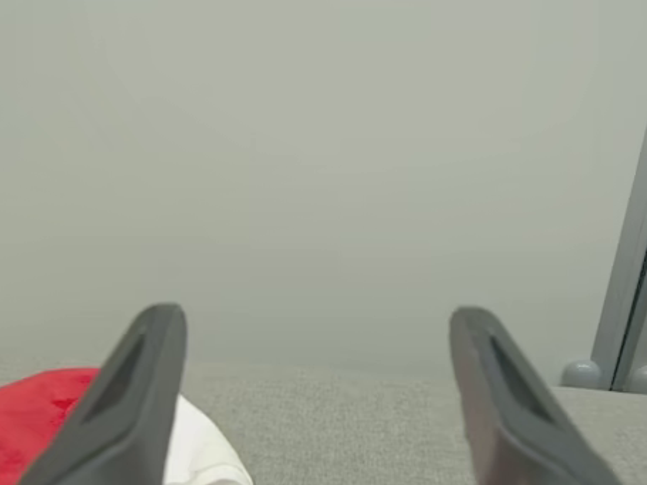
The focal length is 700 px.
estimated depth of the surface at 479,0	0.620 metres
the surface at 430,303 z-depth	0.714 metres
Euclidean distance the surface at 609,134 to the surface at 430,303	0.236 metres
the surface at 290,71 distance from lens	0.652 metres
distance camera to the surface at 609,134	0.647 metres
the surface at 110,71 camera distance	0.664 metres
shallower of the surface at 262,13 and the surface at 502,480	the surface at 502,480
